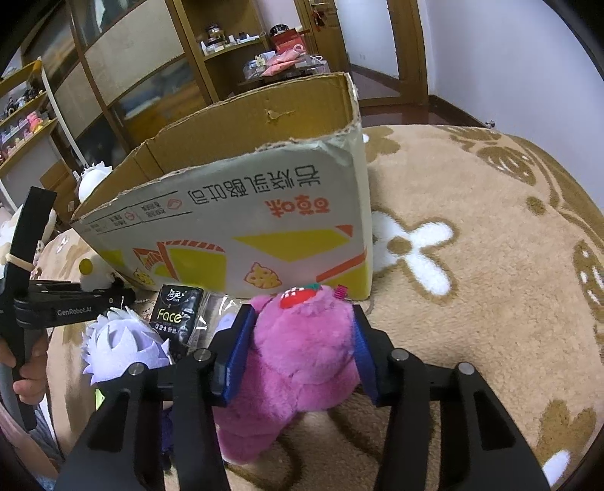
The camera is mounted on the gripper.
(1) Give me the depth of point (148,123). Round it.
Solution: roughly 108 cm
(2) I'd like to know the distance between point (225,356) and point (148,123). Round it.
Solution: roughly 161 cm
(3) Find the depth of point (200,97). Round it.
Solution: roughly 101 cm
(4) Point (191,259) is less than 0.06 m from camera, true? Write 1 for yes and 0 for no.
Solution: 0
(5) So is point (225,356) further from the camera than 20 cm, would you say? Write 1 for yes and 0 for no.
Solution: 0
